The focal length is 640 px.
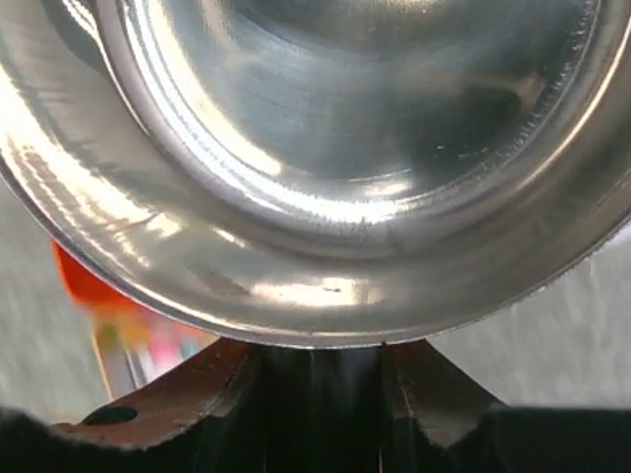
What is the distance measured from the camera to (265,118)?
102mm

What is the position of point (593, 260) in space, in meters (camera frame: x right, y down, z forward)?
(0.183, 0.016, 0.407)

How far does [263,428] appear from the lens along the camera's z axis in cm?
10.8

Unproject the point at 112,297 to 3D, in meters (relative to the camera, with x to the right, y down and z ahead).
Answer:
(-0.102, 0.031, 0.325)

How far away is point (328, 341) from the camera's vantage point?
0.086 metres

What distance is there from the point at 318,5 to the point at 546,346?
1.242ft

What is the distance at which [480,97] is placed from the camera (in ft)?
0.316

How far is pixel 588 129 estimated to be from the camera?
0.294ft

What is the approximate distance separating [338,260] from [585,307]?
376 millimetres

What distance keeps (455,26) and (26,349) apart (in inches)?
14.11

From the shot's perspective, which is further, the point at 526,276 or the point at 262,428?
the point at 262,428

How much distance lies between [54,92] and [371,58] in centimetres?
4.8

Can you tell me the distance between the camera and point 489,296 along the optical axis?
85mm

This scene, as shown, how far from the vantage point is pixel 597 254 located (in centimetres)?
40.6

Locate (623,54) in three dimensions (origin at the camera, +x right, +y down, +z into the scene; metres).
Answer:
(0.045, -0.027, 0.089)

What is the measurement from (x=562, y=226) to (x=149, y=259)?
0.191 feet

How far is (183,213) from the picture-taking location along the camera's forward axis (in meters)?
0.095

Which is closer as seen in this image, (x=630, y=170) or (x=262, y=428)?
(x=630, y=170)

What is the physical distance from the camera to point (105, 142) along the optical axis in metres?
0.096
